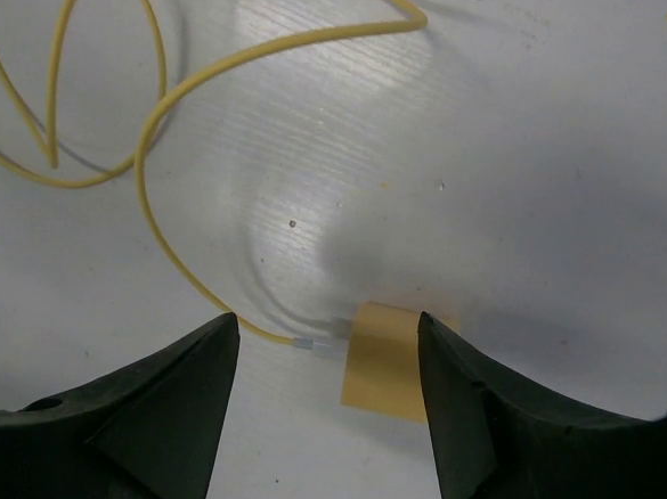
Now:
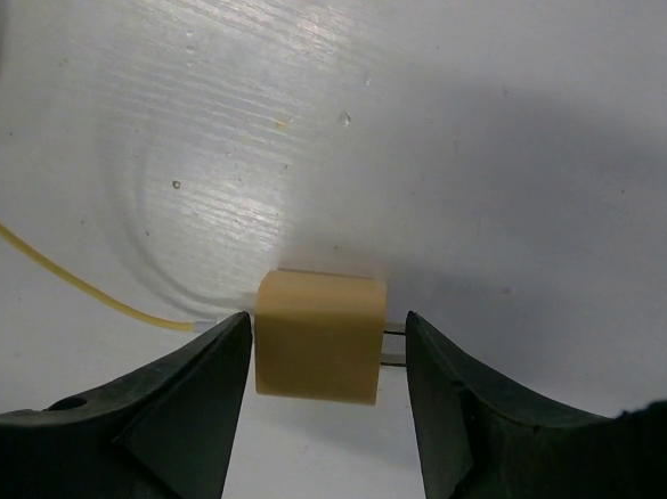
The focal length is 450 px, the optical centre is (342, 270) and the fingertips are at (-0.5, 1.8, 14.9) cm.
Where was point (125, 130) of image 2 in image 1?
[258, 177]
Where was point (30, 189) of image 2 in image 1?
[175, 215]
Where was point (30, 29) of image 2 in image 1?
[198, 96]
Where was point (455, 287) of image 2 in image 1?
[523, 330]
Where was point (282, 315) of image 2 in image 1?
[365, 339]
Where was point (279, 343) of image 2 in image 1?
[360, 363]
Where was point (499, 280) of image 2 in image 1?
[565, 325]
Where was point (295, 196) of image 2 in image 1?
[390, 243]
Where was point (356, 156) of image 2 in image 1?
[445, 216]
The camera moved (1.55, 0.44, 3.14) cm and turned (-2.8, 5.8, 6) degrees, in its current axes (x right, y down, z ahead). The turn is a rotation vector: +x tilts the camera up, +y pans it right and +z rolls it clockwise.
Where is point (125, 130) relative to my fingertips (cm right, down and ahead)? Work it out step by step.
Same point in image 1: (258, 177)
Lens distortion: small
Corrected for the turn = (258, 177) rotated by (2.8, -5.8, -6) degrees = (198, 163)
Shift in x = 198 - 125 = 73 px
Pixels from centre = 198 - 342 = -144 px
Depth = (focal length * move right - pixels from centre * move ahead) / shift = (450 * 1.55 - (-144) * 3.14) / 73 = (697.5 - (-452.16)) / 73 = 1149.66 / 73 = 15.7 cm
Right of the camera = (x - centre x) * depth / focal length = (125 - 342) * 15.7 / 450 = -7.6 cm
Down from the camera = (y - centre y) * depth / focal length = (130 - 270) * 15.7 / 450 = -4.9 cm
From the fingertips = (right, down, depth) - fingertips = (-7.6, -4.9, 15.7) - (-0.5, 1.8, 14.9) = (-7.1, -6.7, 0.8) cm
Between the fingers? no
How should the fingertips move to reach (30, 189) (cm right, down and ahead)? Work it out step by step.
Same point in image 1: (175, 215)
Lens distortion: small
Corrected for the turn = (175, 215) rotated by (2.8, -5.8, -6) degrees = (113, 211)
Shift in x = 113 - 30 = 83 px
Pixels from centre = 113 - 342 = -229 px
Depth = (focal length * move right - pixels from centre * move ahead) / shift = (450 * 1.55 - (-229) * 3.14) / 83 = (697.5 - (-719.06)) / 83 = 1416.56 / 83 = 17.1 cm
Right of the camera = (x - centre x) * depth / focal length = (30 - 342) * 17.1 / 450 = -11.9 cm
Down from the camera = (y - centre y) * depth / focal length = (189 - 270) * 17.1 / 450 = -3.1 cm
From the fingertips = (right, down, depth) - fingertips = (-11.9, -3.1, 17.1) - (-0.5, 1.8, 14.9) = (-11.4, -4.9, 2.2) cm
Between the fingers? no
